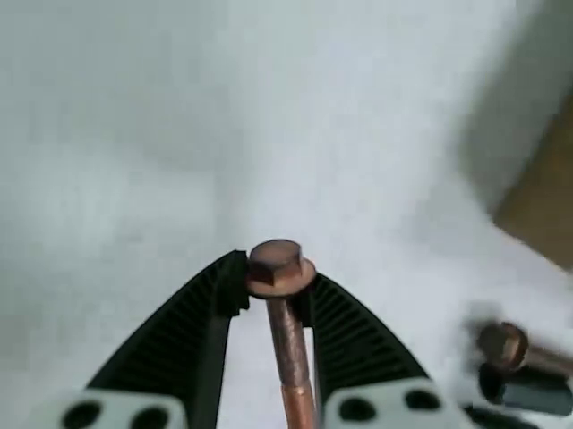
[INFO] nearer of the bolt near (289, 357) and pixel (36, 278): The bolt near (289, 357).
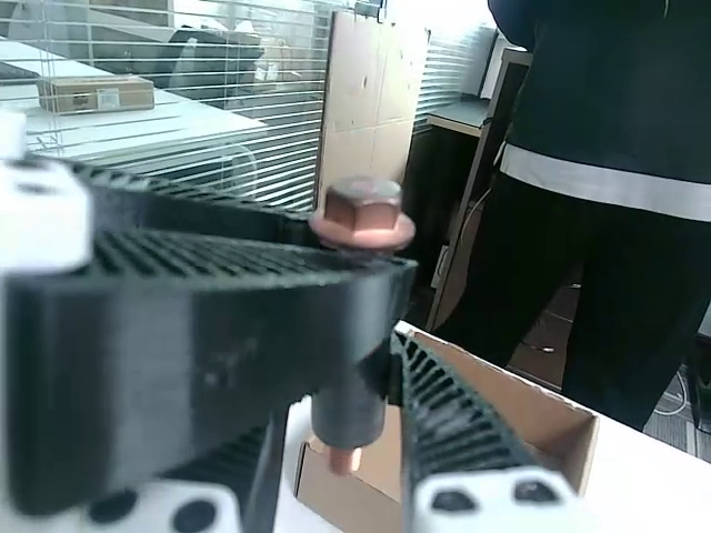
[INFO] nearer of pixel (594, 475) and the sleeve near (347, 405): The sleeve near (347, 405).
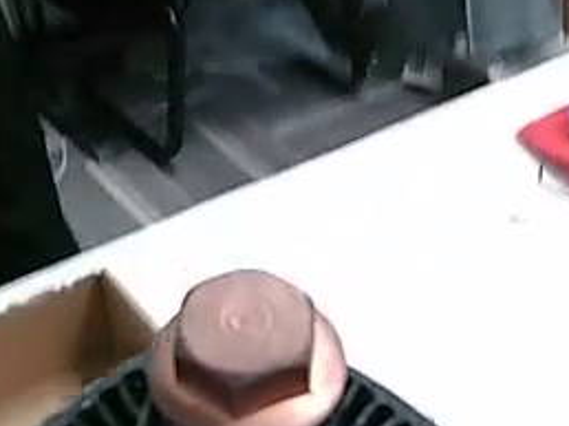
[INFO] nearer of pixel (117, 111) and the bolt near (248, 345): The bolt near (248, 345).
